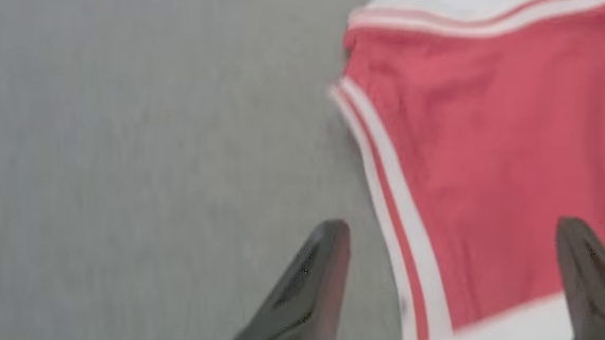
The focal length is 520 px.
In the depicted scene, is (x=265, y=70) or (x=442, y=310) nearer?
(x=442, y=310)

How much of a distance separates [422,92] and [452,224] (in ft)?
0.224

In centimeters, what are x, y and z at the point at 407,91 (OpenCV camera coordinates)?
(4.4, -3.3, 21.8)

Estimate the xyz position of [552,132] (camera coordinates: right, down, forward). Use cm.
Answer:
(10.3, -1.7, 20.2)

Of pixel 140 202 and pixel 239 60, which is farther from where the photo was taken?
pixel 239 60

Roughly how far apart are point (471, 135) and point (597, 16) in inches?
4.52

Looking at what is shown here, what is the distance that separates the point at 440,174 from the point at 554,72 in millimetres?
89

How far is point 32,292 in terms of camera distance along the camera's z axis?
168 mm

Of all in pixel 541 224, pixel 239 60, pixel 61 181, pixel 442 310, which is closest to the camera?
pixel 442 310

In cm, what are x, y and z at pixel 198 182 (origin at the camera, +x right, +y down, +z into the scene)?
(-3.4, 0.4, 19.5)

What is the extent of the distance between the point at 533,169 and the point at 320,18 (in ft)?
0.462

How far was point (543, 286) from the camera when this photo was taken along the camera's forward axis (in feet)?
0.512

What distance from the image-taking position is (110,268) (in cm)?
17.2

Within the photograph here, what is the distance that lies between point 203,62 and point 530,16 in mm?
159

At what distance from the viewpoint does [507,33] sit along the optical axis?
9.69 inches

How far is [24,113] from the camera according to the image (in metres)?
0.224

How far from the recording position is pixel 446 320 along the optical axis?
5.92 inches

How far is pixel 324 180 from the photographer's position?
0.636 feet

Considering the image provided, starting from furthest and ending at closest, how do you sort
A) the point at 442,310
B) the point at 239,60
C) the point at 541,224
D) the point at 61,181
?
the point at 239,60
the point at 61,181
the point at 541,224
the point at 442,310

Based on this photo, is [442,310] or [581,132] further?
[581,132]

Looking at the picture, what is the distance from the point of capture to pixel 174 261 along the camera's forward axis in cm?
17.3

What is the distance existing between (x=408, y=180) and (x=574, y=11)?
0.487 ft

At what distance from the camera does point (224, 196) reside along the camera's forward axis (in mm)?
190
